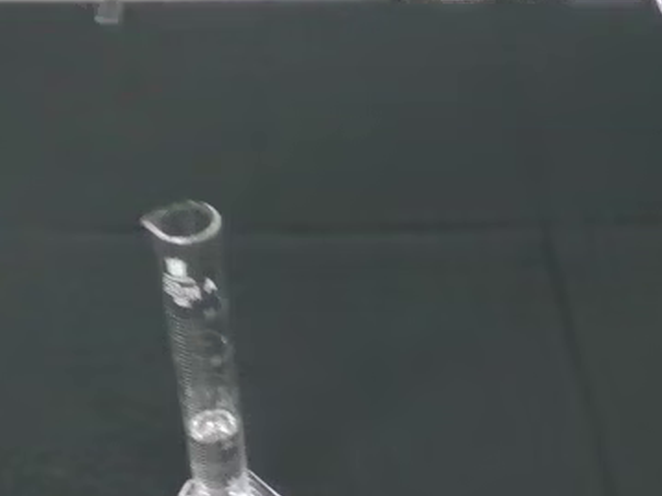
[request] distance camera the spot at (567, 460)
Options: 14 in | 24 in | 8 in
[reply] 24 in
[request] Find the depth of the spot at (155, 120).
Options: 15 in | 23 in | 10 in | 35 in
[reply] 35 in
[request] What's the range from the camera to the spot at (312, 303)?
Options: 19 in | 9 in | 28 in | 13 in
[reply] 28 in
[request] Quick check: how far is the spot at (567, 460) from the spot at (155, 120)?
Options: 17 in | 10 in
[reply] 17 in
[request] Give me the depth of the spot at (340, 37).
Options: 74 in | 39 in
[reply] 39 in
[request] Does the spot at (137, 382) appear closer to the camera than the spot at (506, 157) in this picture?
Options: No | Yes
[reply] Yes
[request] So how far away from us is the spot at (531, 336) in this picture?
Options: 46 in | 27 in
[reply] 27 in
